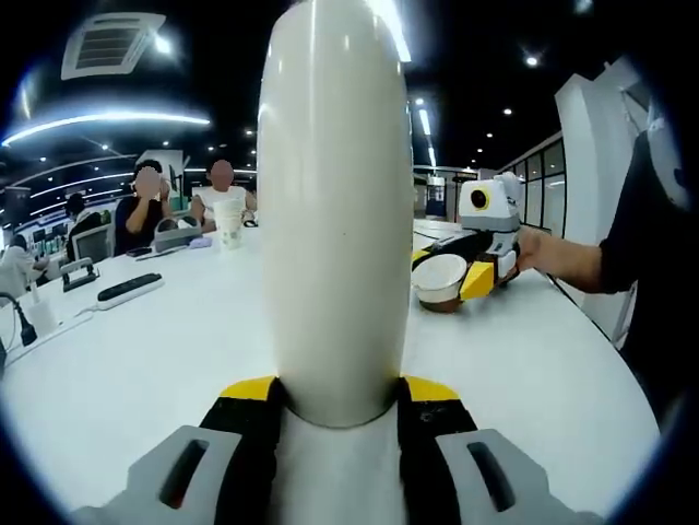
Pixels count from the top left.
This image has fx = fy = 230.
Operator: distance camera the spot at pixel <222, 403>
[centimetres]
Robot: 7.5cm
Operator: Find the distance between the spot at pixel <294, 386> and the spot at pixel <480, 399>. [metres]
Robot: 0.108m
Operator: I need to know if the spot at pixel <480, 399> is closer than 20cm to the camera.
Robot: yes
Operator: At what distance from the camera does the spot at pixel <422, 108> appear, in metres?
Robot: 3.479m
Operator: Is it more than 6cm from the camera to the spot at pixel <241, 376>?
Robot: yes
